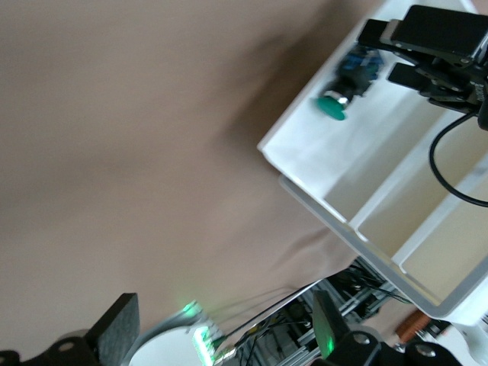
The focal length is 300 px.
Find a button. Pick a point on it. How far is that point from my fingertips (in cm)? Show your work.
Where the fingertips would meet: pixel (227, 298), depth ≈ 16.4 cm
Button: pixel (347, 80), depth ≈ 33.5 cm
Ahead = object depth - fingertip depth = 33.5 - 16.4 = 17.1 cm
Right of the fingertips ≈ 12.5 cm
Down from the fingertips ≈ -18.3 cm
Distance = sqrt(ahead^2 + right^2 + down^2) = sqrt(17.1^2 + 12.5^2 + (-18.3)^2) = 28.0 cm
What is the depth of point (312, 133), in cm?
40.1
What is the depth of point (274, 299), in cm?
72.8
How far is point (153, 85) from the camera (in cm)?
31.3
